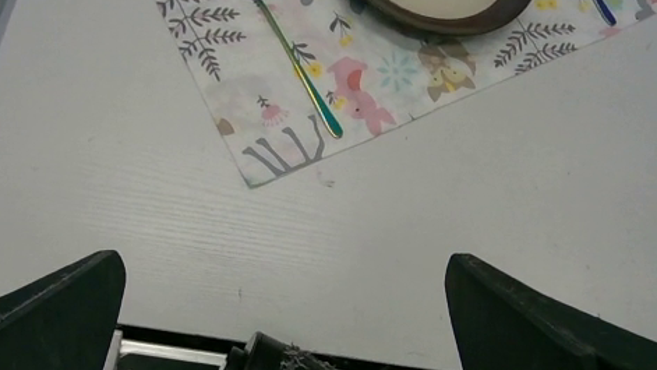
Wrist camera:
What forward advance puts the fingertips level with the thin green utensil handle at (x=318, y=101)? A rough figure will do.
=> 288 mm
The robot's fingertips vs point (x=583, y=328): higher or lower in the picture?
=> higher
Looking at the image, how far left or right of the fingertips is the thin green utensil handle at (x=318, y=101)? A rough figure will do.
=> 15 mm to the right
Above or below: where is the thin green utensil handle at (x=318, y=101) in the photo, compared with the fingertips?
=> above
